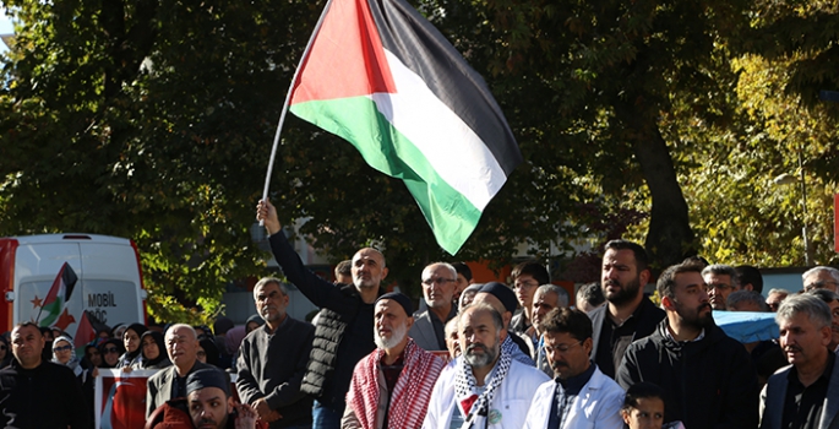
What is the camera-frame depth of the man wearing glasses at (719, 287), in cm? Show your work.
Edges: (719, 264), (719, 310)
True size parallel to the image plane ≈ 34.3 cm
Apparent size = 310 − 264 = 46 px
Focal length ≈ 2220 px
Distance from the camera = focal length × true size ÷ apparent size = 2220 × 34.3 ÷ 46 = 1655.3 cm
